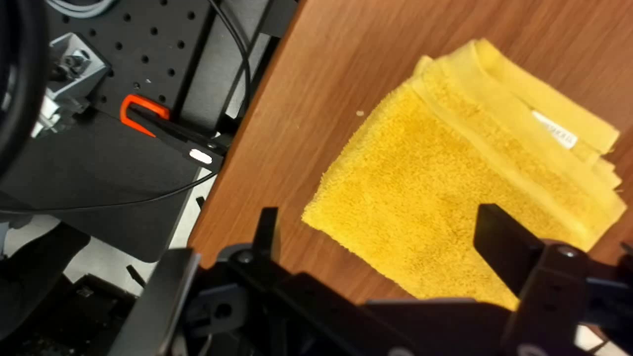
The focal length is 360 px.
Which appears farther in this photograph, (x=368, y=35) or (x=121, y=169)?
(x=121, y=169)

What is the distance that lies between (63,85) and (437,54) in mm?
302

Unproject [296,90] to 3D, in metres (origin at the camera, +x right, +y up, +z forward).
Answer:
(-0.016, 0.066, 0.268)

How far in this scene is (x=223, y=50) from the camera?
12.43 inches

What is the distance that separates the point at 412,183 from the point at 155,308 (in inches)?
6.98

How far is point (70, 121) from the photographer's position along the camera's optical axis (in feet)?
1.115

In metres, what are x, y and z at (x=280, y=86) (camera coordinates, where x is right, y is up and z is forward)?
(-0.028, 0.069, 0.269)

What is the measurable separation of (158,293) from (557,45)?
270 millimetres

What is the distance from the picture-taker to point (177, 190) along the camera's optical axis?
351 millimetres

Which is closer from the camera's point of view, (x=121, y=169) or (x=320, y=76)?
(x=320, y=76)

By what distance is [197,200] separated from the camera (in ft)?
1.208

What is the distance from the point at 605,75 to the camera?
0.238 m

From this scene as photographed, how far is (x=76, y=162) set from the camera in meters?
0.366

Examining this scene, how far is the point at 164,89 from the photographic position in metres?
0.322

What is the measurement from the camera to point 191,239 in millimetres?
322

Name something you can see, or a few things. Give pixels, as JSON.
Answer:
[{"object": "towel", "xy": [434, 173]}]

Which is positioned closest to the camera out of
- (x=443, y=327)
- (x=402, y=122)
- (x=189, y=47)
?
(x=443, y=327)

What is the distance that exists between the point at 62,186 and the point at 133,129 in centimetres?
10.8
